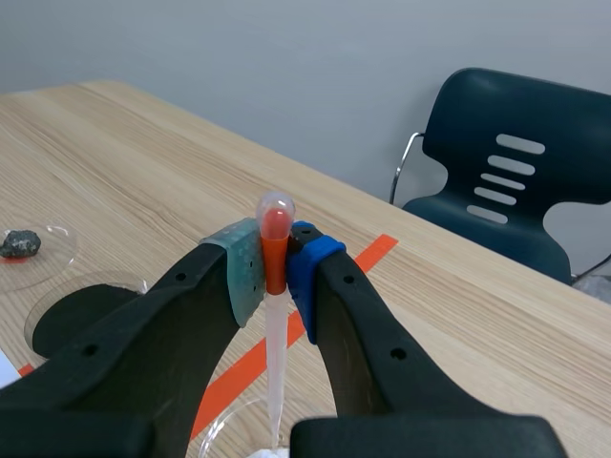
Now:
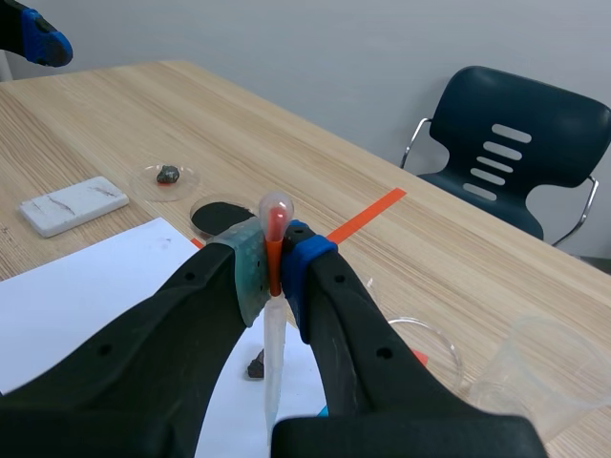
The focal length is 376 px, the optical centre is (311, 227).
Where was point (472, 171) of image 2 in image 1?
[476, 190]
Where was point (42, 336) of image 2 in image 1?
out of view
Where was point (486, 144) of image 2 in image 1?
[491, 158]
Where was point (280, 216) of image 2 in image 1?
moved
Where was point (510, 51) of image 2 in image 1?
[510, 47]
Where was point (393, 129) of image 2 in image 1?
[380, 147]
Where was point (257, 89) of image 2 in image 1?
[218, 111]
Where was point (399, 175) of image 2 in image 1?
[387, 214]
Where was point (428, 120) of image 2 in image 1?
[419, 135]
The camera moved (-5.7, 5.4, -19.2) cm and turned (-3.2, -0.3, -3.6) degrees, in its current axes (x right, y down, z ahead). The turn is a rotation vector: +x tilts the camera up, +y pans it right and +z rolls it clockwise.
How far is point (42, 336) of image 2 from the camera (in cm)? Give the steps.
Same point in image 1: out of view, so can't triangulate
Estimated depth ≈ 32.7 cm
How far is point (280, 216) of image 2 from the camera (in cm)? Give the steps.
Same point in image 1: it moved, so can't triangulate
Estimated depth ≈ 10.0 cm
